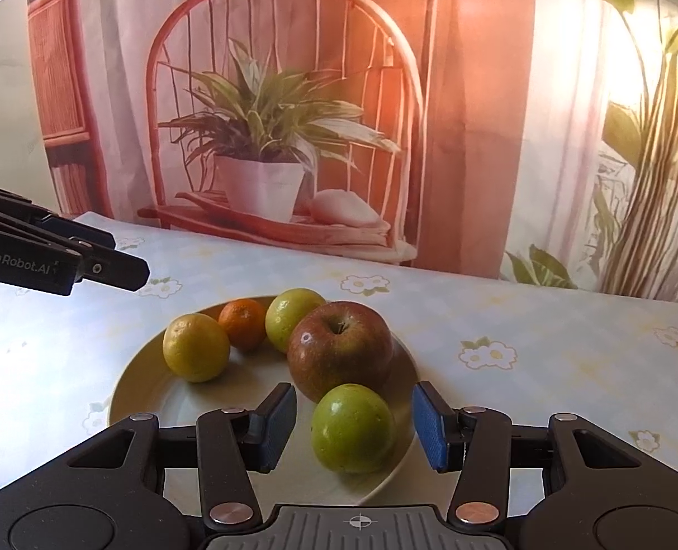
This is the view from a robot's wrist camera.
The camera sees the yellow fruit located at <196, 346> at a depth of 10.2 in.
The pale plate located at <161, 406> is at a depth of 10.0 in.
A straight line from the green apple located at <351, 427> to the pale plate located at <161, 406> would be 5.5 in long.
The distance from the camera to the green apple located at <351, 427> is 7.7 in.
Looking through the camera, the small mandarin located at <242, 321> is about 11.5 in away.
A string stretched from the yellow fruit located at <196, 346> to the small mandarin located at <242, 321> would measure 1.7 in.
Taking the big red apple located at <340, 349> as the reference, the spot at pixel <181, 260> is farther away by 8.3 in.
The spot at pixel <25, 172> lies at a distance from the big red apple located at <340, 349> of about 39.6 in.
